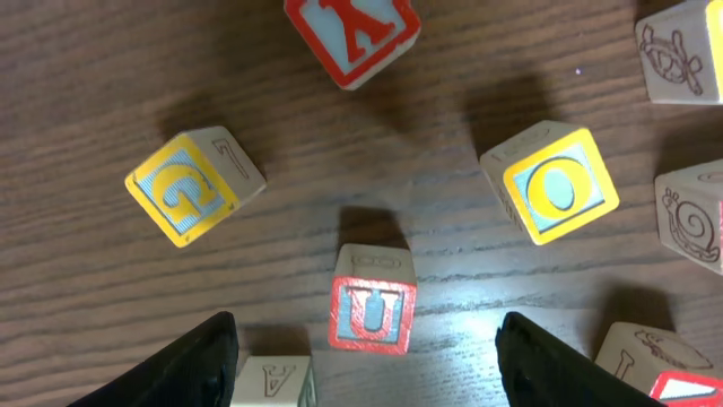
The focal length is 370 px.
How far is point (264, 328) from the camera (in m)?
0.172
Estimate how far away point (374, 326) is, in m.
0.133
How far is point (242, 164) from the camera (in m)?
0.140
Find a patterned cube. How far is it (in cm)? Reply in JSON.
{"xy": [679, 34], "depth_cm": 11.1}
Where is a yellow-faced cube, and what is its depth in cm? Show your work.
Pixel: (199, 179)
Edges: (149, 215), (240, 147)
Apparent span = √((240 - 149)² + (215 - 147)²) = 114 px
Physical span ≈ 4.0 cm
Depth = focal length · physical span / apparent span = 370 · 4.0 / 114 = 13.0 cm
